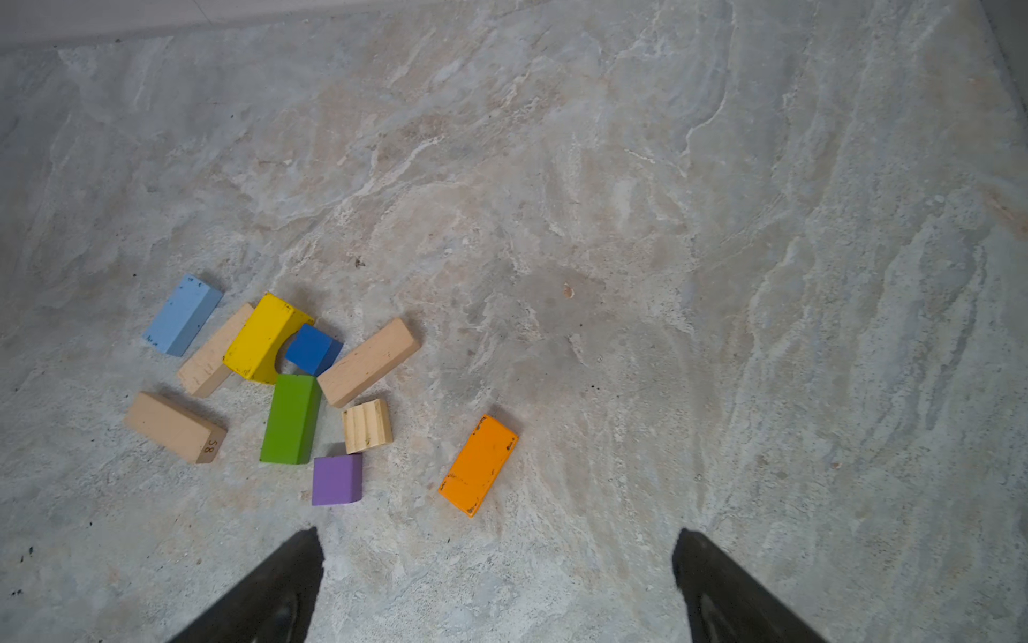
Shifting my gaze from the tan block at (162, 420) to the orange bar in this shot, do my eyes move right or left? right
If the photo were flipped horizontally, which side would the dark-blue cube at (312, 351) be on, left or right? right
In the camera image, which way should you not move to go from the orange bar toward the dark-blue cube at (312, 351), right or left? right
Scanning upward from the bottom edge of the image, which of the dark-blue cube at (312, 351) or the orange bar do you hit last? the dark-blue cube
